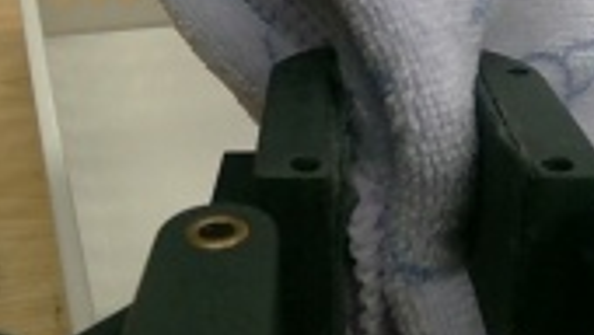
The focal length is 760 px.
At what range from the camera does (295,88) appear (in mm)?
93

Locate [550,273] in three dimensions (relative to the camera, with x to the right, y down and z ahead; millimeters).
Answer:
(26, 11, 79)

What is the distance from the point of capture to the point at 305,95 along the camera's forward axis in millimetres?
91

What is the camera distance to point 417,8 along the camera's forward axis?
8.7 cm

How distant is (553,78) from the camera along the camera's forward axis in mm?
126

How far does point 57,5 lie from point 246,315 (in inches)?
12.77

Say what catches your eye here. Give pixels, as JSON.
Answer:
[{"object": "basket", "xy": [54, 85]}]

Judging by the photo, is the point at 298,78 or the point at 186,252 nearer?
the point at 186,252

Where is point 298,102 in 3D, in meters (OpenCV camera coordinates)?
(0.000, -0.008, 0.089)

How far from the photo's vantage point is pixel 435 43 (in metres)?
0.088

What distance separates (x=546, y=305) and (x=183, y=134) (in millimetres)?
275

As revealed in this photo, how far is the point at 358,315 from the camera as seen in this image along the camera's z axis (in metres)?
0.096

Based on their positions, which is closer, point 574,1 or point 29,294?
point 574,1

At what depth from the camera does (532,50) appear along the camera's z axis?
0.119 meters

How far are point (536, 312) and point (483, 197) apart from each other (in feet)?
0.048

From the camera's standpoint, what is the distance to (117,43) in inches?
14.63
